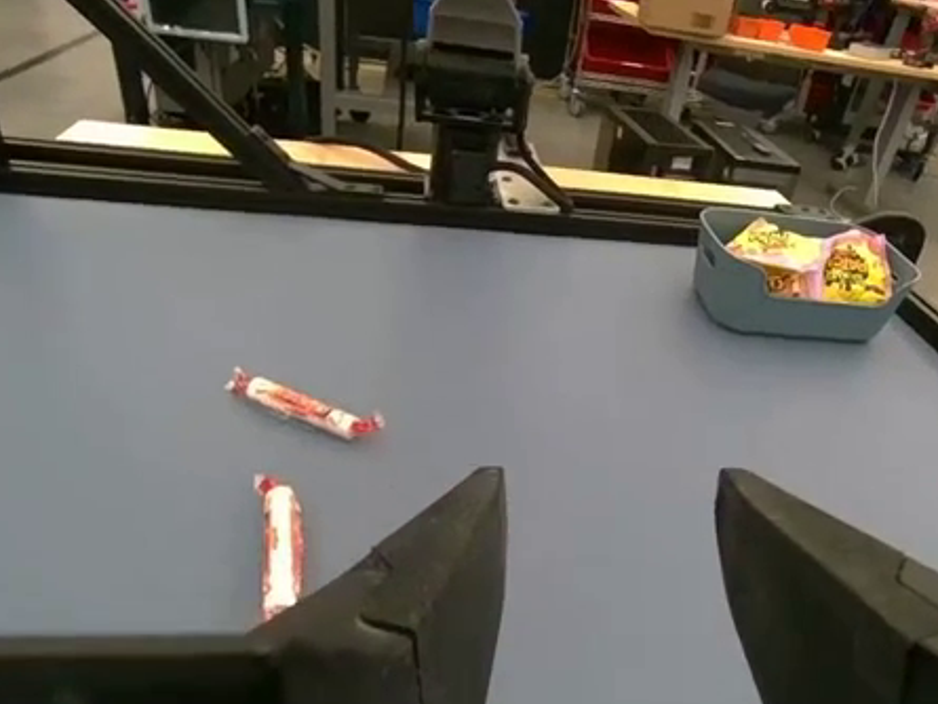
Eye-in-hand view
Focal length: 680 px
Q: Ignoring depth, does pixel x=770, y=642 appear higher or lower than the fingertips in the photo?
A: Lower.
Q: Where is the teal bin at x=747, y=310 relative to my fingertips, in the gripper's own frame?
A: 131 millimetres to the right, 75 millimetres down and 386 millimetres forward.
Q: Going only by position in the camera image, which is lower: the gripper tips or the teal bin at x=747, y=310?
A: The gripper tips.
